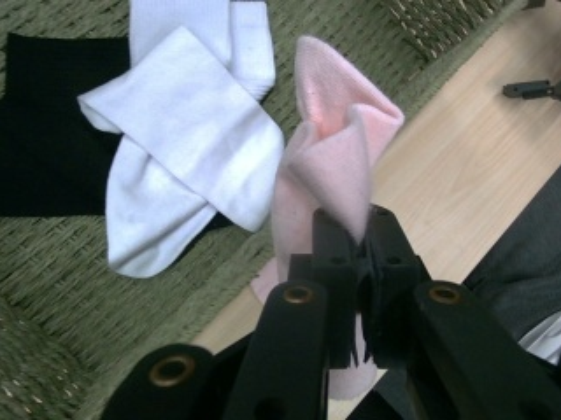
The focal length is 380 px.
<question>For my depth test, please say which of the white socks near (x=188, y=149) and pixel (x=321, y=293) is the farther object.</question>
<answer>white socks near (x=188, y=149)</answer>
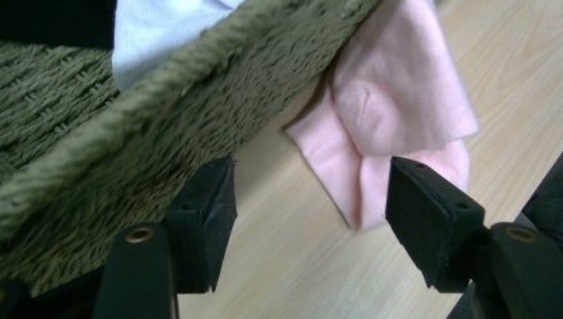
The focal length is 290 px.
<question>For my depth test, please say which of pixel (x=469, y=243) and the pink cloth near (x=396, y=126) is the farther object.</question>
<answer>pink cloth near (x=396, y=126)</answer>
